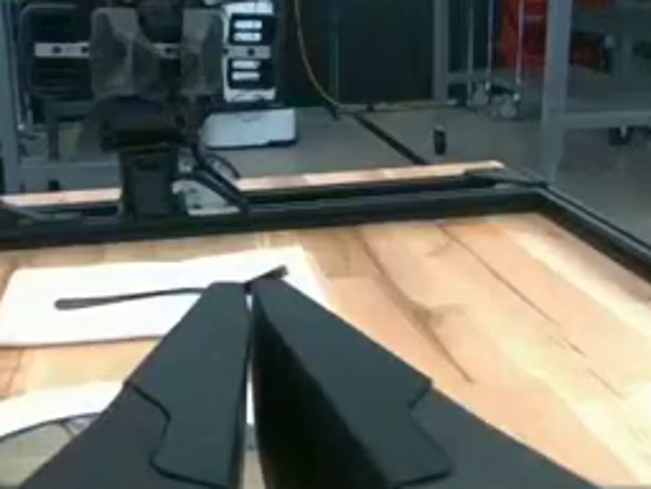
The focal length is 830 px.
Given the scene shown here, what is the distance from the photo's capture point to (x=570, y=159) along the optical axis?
389.3 centimetres

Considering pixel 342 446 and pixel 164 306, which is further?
pixel 164 306

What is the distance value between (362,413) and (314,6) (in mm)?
4575

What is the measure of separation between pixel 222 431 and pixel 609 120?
338.0 cm

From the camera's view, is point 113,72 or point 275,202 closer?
point 113,72

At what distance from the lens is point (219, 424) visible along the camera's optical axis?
67 millimetres

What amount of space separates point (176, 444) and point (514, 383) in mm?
478

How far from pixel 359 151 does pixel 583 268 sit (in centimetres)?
337.8

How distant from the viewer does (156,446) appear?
6.2cm

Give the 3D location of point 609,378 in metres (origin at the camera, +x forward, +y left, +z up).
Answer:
(0.533, -0.162, -0.077)

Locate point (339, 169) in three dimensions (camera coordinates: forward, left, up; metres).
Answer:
(3.761, -0.046, 0.340)

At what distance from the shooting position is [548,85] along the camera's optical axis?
311.8 cm

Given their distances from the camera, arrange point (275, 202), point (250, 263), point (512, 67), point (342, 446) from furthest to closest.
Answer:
point (512, 67) → point (275, 202) → point (250, 263) → point (342, 446)

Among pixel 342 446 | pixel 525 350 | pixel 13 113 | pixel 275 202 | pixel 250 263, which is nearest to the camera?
pixel 342 446

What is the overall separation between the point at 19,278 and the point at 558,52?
8.925ft

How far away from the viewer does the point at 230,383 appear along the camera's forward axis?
0.246 ft

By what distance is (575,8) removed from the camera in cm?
376.9

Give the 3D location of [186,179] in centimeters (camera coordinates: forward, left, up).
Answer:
(82.3, 14.2, 6.5)

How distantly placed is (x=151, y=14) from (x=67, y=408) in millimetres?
291

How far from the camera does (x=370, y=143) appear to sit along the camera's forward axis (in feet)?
13.598

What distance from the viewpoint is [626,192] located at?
347.0 cm

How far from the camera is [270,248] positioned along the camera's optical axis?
72.9 cm

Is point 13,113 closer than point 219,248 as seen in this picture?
No
